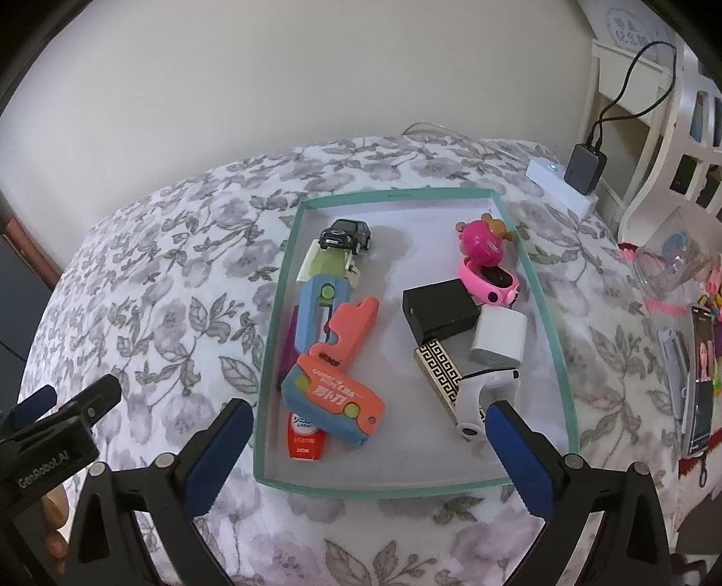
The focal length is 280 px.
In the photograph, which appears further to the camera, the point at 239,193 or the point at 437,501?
the point at 239,193

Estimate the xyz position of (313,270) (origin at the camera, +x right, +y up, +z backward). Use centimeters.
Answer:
(-4.0, 1.9, -23.0)

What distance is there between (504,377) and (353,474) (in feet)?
0.413

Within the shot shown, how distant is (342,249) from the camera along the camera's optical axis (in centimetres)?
24.3

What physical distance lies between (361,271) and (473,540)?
25.7cm

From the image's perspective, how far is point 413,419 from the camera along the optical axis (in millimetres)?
189

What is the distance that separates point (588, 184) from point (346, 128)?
431 mm

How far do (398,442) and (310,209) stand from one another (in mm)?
267

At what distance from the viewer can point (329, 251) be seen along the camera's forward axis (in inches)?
9.43

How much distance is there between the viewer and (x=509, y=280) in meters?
0.219

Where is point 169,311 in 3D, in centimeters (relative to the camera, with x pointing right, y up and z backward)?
(-24.1, -1.8, -29.3)

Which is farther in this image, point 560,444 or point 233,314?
point 233,314

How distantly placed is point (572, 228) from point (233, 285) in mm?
427

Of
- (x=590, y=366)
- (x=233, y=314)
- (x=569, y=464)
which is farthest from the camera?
(x=233, y=314)

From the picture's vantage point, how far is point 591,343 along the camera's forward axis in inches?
7.74

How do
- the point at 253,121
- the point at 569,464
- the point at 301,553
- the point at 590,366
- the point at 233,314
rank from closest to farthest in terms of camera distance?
the point at 569,464, the point at 301,553, the point at 590,366, the point at 233,314, the point at 253,121

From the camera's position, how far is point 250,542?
0.462 ft

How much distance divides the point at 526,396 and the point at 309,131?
55.8cm

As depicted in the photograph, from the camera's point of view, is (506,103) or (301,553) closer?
(301,553)

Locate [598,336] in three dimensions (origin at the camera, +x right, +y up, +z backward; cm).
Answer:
(23.1, -3.6, -19.9)

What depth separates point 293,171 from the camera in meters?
0.425

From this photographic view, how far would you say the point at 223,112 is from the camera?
0.441 meters

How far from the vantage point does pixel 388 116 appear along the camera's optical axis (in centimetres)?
45.7
